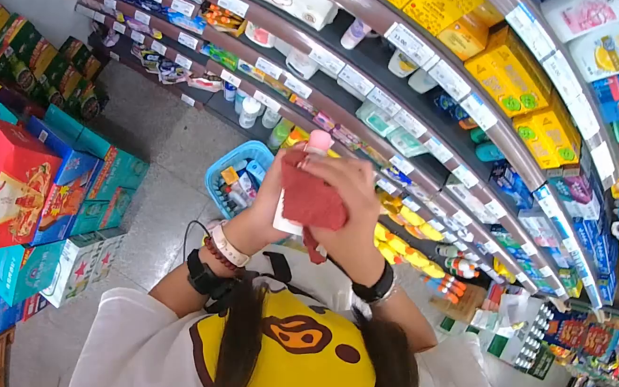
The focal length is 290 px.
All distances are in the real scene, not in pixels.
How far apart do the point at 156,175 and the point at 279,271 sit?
1.148 metres

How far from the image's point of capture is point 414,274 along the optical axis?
175.5cm

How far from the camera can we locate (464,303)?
146.7cm

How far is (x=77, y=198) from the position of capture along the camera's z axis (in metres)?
0.727

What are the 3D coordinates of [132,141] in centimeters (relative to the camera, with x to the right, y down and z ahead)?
(-91.3, -28.3, 129.6)

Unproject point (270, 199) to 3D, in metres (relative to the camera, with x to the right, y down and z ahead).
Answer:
(-0.045, 0.006, 0.330)

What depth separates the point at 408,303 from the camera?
387mm

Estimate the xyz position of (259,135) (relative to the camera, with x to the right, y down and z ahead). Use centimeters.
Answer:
(-24.1, -28.5, 138.7)

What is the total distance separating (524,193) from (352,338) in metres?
0.730

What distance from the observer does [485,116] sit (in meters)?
0.464

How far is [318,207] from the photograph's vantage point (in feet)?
0.900

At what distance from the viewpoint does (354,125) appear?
0.858 metres

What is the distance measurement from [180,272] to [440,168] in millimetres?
819

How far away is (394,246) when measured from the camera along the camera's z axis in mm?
1526

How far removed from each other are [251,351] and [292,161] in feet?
0.629

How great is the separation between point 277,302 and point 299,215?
0.435 ft

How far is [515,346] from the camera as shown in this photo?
113.0 cm
